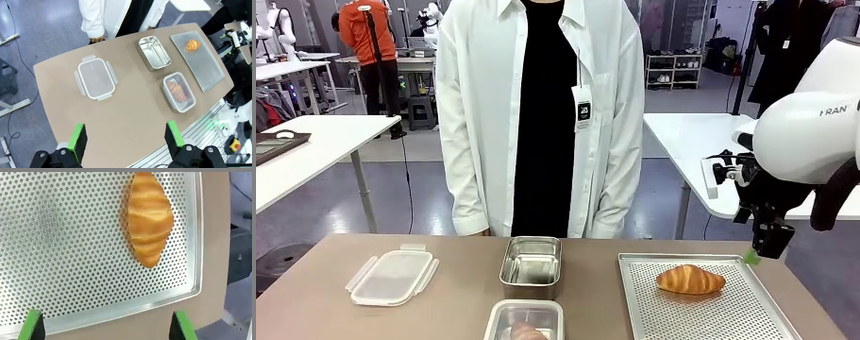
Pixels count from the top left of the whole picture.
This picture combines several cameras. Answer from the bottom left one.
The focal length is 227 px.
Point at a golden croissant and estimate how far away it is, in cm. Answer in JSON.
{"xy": [147, 218], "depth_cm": 30.0}
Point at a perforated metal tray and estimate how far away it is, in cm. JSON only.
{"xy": [32, 222], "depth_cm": 30.5}
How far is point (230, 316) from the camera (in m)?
0.777
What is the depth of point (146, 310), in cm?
38.0
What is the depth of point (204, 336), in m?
1.728
